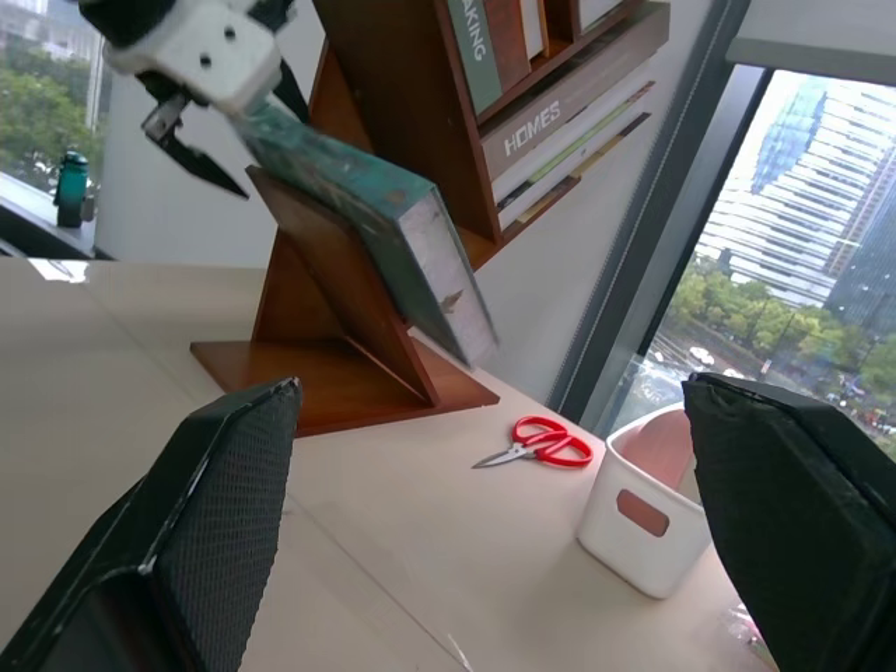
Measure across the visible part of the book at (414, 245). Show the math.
True size ≈ 22.0 cm
Opposite edges: (286, 111), (493, 328)
Size in pixels = √((493 − 286)² + (328 − 111)²) = 300 px
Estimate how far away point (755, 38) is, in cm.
83.9
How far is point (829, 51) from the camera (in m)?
0.789
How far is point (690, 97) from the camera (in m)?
0.857
